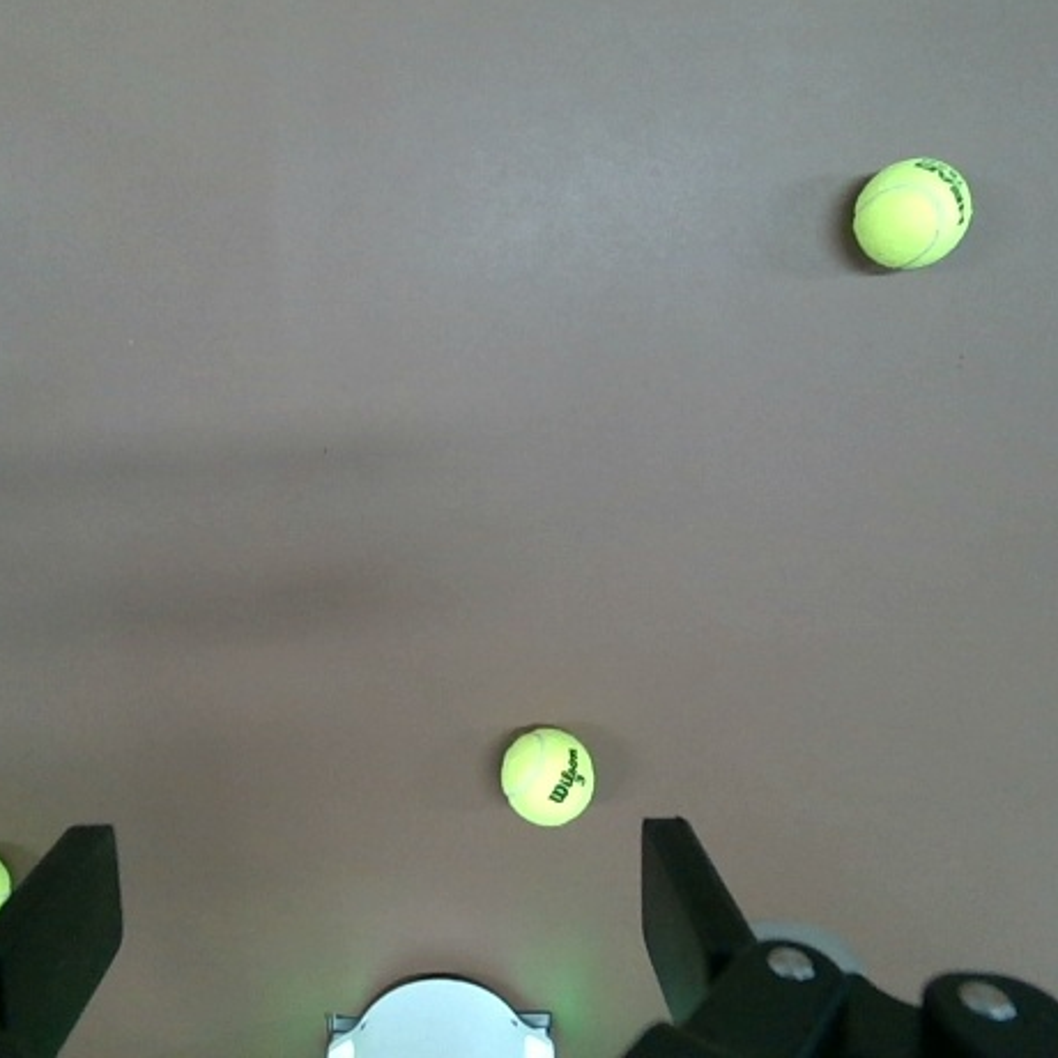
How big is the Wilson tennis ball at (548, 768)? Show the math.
Physical size ≈ 7.0 cm
Opposite edges: (548, 727), (548, 826)
Apparent size = 826 - 727 = 99 px
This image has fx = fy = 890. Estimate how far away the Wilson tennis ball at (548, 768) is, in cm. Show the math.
Depth = focal length × physical size / apparent size = 890 × 7.0 / 99 = 62.9 cm
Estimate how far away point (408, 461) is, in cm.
63.8
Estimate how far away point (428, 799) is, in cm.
70.4
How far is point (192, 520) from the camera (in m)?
0.651
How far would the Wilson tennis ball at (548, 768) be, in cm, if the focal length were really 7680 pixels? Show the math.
Depth = focal length × physical size / apparent size = 7680 × 7.0 / 99 = 543.0 cm
